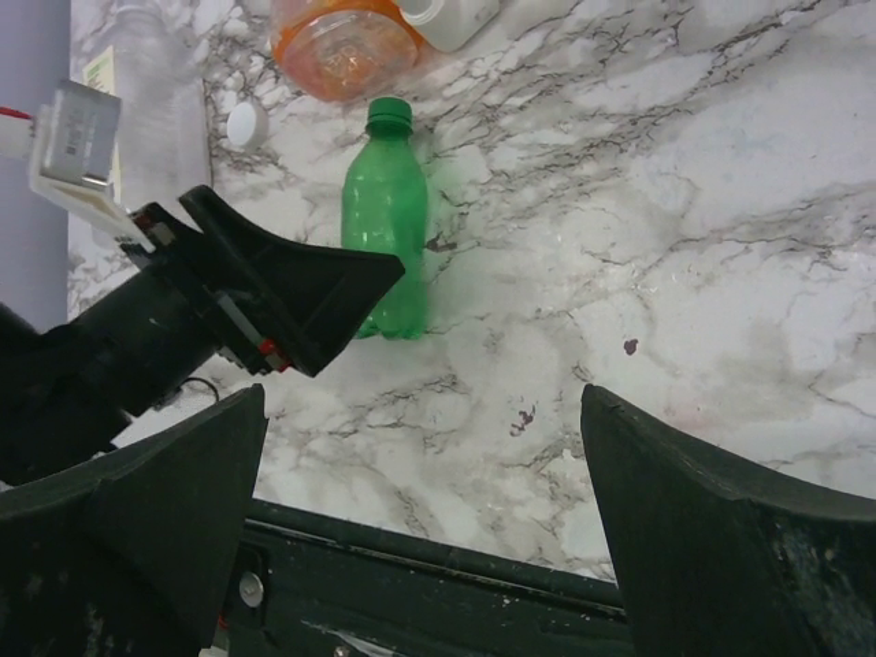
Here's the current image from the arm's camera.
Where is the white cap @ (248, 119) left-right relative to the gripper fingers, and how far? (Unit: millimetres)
Relative to the jaws, the side-to-side position of the white cap @ (248, 119) is 161 millimetres to the left.
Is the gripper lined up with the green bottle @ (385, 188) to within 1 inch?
No.
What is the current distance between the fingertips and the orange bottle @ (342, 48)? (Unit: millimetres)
The Euclidean distance from the gripper fingertips to the orange bottle @ (342, 48) is 305 millimetres.
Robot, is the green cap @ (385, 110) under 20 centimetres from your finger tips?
No.
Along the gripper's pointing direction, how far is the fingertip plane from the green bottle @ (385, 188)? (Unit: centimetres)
In the gripper's forward direction, the gap from the tips to the green bottle @ (385, 188) measures 20.3 centimetres.
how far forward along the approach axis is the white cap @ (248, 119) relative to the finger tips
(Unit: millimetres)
In the pointing direction, the distance still to close between the jaws and the white cap @ (248, 119) is 360 millimetres.
